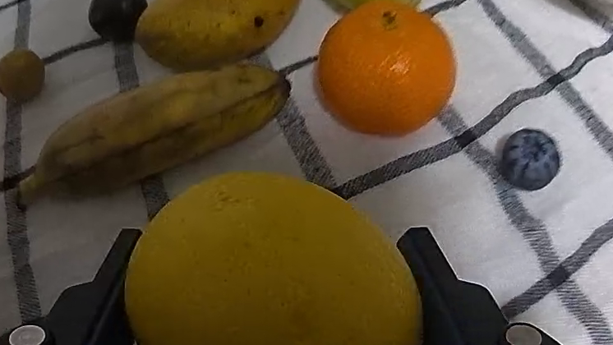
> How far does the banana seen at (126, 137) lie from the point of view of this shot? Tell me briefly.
Approximately 0.157 metres.
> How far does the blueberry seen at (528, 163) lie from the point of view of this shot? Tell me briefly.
Approximately 0.147 metres.
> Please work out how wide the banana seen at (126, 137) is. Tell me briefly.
0.029 metres
